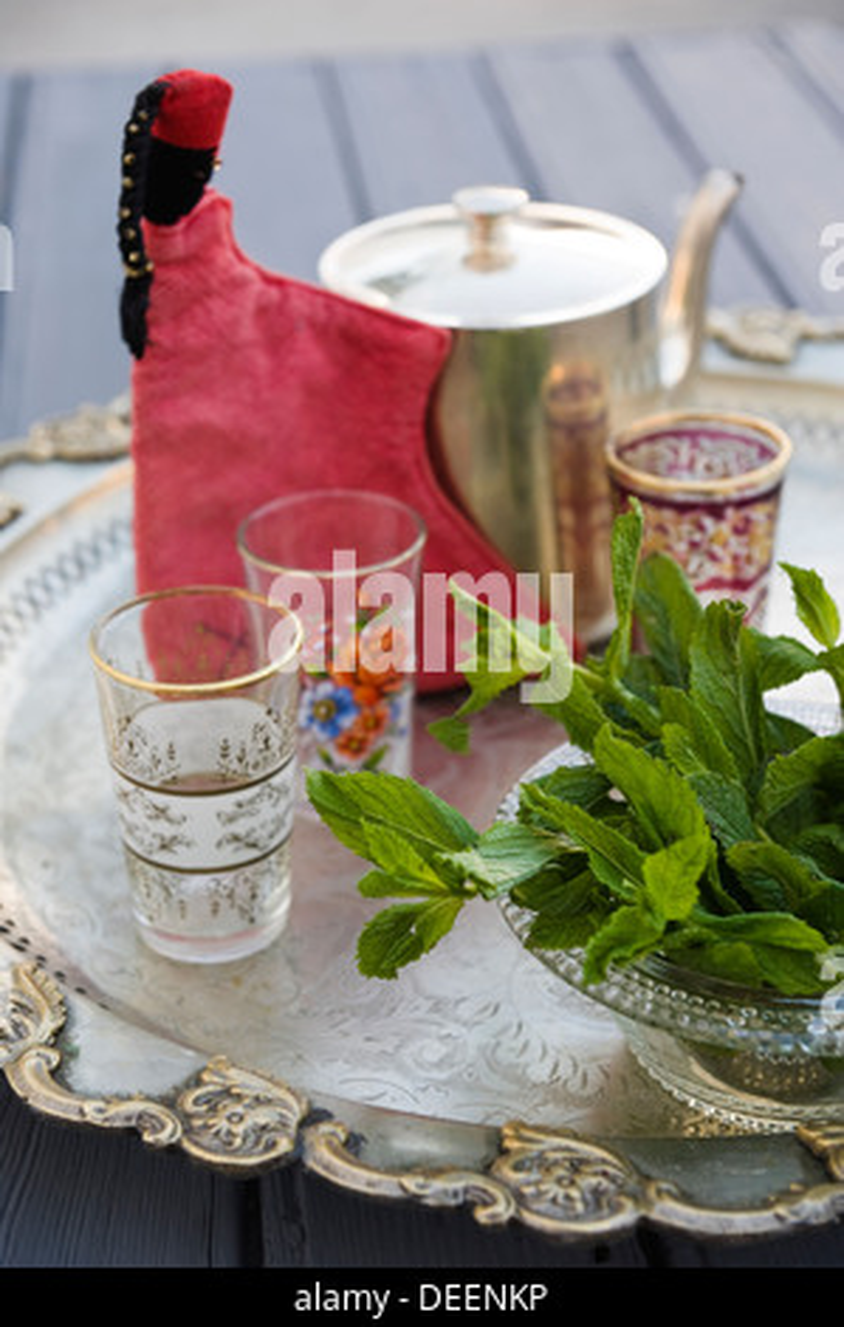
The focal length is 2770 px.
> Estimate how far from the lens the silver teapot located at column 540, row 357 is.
About 83.8 cm
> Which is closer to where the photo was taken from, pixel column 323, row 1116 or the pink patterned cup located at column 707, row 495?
Pixel column 323, row 1116
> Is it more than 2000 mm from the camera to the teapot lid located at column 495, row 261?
No
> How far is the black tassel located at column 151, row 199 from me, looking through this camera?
About 81.1 cm
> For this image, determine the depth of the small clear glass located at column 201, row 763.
About 75.2 cm
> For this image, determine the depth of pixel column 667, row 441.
About 86.2 cm
